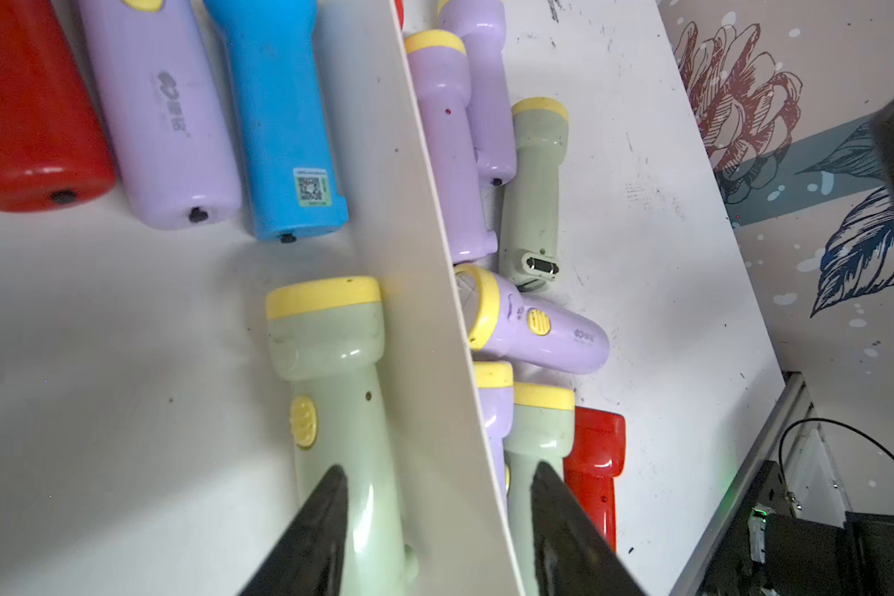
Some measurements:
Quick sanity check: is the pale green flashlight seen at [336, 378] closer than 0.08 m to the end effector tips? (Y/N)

Y

